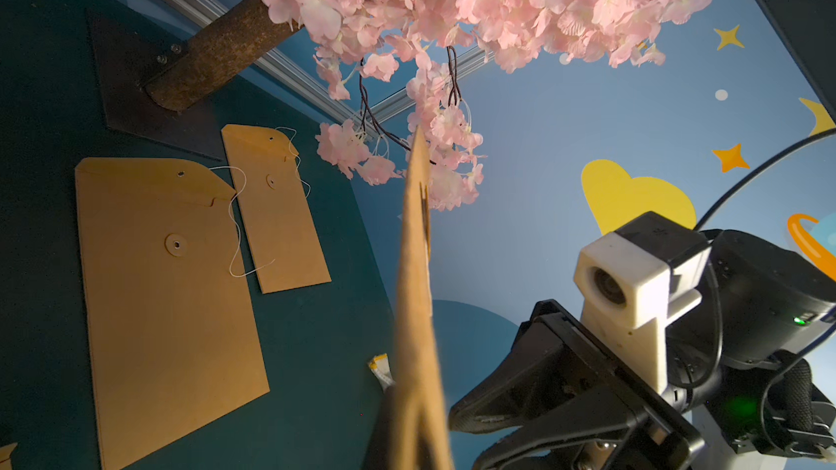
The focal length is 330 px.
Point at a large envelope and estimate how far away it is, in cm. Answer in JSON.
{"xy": [174, 334], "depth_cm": 31.4}
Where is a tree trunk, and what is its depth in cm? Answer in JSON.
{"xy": [243, 34], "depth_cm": 34.9}
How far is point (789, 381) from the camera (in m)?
0.186
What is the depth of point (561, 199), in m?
0.748
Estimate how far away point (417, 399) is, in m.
0.078
